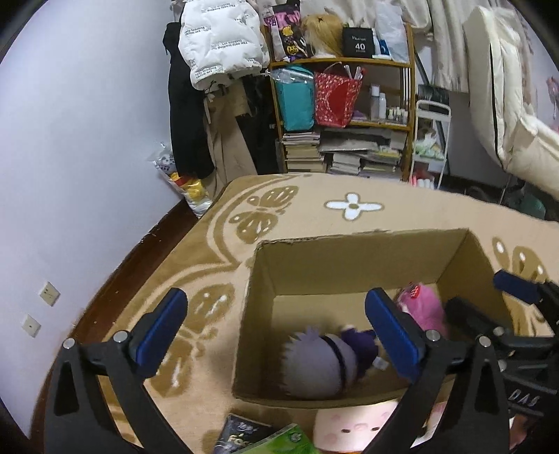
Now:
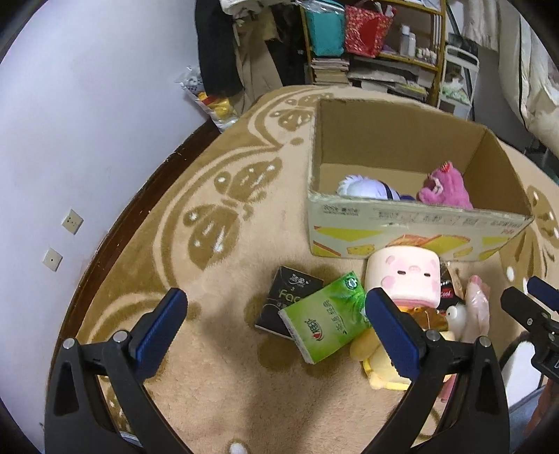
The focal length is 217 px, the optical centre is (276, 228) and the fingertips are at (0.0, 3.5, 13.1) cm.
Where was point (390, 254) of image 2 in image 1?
[335, 413]
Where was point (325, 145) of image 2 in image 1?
[275, 282]
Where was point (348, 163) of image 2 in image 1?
[306, 293]
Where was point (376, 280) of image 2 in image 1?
[321, 434]
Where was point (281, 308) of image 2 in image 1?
[231, 449]
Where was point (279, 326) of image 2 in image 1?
out of view
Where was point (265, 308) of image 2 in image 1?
[216, 448]
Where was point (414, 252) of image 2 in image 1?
[362, 410]
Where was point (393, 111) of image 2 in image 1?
[351, 243]
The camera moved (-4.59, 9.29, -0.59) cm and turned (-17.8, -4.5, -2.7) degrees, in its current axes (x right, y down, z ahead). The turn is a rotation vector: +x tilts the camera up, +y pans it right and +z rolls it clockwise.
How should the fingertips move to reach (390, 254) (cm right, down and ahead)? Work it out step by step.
In image 1: (335, 413)
Lens distortion: too large to triangulate
Depth ≈ 17.6 cm
Right of the camera ≈ 10.4 cm
Down from the camera ≈ 2.4 cm
Offset = (right, down, depth) − fingertips = (10.4, 2.4, 17.6) − (0.0, 3.5, 13.1) = (10.4, -1.1, 4.5) cm
Between the fingers? no
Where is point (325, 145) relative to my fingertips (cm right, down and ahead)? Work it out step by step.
In image 1: (275, 282)
Lens distortion: too large to triangulate
Depth ≈ 26.4 cm
Right of the camera ≈ 6.4 cm
Down from the camera ≈ -10.9 cm
Offset = (right, down, depth) − fingertips = (6.4, -10.9, 26.4) − (0.0, 3.5, 13.1) = (6.4, -14.4, 13.3) cm
Between the fingers? no
